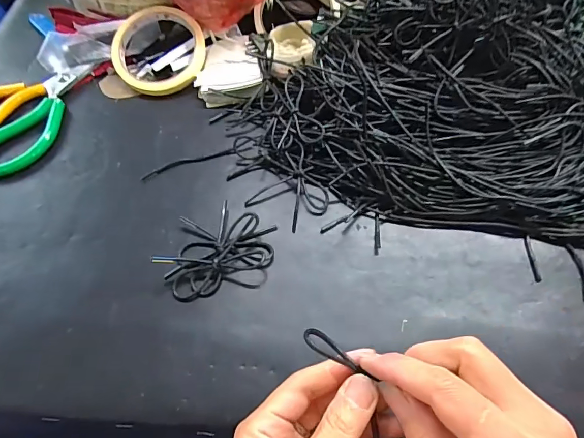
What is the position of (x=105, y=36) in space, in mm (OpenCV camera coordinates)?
(-198, -194, 421)

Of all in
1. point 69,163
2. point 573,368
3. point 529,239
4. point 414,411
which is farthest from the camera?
point 69,163

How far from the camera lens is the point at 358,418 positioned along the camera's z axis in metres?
0.191

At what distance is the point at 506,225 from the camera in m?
0.325

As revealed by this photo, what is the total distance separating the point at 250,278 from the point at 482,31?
295 mm

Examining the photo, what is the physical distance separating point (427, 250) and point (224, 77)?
0.256 metres

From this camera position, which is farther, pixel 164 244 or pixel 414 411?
pixel 164 244

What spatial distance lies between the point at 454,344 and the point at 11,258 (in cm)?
32.2

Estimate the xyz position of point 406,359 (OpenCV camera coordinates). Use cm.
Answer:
(5.4, 6.7, 18.7)

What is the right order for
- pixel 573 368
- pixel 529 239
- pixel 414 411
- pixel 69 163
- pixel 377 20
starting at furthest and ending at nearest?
1. pixel 377 20
2. pixel 69 163
3. pixel 529 239
4. pixel 573 368
5. pixel 414 411

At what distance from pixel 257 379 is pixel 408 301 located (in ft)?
0.402

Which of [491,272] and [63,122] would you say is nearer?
[491,272]

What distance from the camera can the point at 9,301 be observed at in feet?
0.970

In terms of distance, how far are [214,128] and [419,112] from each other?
19.0 centimetres

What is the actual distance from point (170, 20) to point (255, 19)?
0.289 ft

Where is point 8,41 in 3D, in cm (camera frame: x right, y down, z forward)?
(-33.1, -20.7, 46.3)

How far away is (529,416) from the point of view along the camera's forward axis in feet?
0.532

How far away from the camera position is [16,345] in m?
0.283

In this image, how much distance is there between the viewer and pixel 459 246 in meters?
0.319

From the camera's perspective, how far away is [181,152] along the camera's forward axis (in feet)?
1.206

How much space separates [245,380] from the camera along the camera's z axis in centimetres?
26.9

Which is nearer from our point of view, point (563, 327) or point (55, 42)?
point (563, 327)

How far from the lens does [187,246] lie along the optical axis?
314 mm
